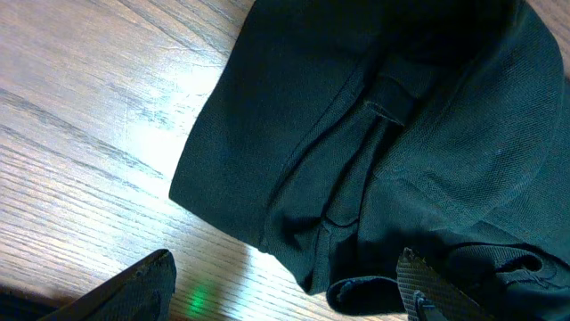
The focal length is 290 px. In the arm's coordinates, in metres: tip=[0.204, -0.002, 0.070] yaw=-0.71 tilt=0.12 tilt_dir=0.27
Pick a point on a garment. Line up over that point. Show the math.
Garment: pixel (378, 143)
Where the gripper would land: (277, 175)
Offset right in the picture ≈ 0.051 m
Offset up in the picture ≈ 0.022 m
Picture right, in the arm's axes = (cos(yaw), sin(yaw)) = (cos(-0.71), sin(-0.71)) = (0.758, -0.652)
Picture up, in the arm's axes = (-sin(yaw), cos(yaw)) = (0.652, 0.758)
Move = offset right × picture right + offset up × picture up = 0.051 × (0.758, -0.652) + 0.022 × (0.652, 0.758) = (0.053, -0.017) m
Goal = tip + move = (0.204, -0.002) + (0.053, -0.017) = (0.257, -0.019) m
Distance to move = √(0.053² + (-0.017)²) = 0.056 m
Lined up before the move (within 0.02 m)? 0.056 ≥ 0.02, so no
